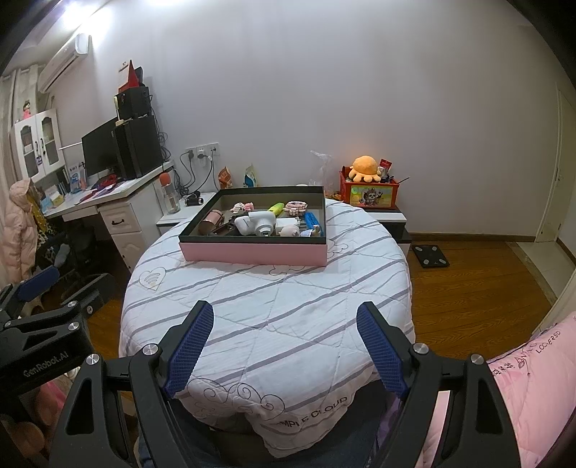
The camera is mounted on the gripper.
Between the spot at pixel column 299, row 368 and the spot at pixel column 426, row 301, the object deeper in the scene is the spot at pixel column 426, row 301.
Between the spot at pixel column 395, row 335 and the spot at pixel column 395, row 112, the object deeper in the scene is the spot at pixel column 395, row 112.
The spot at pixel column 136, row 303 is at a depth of 332 mm.
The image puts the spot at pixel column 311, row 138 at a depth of 1232 mm.
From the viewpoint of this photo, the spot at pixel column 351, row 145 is 1230 mm away.
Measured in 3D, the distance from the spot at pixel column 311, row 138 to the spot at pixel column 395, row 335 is 1352 mm.
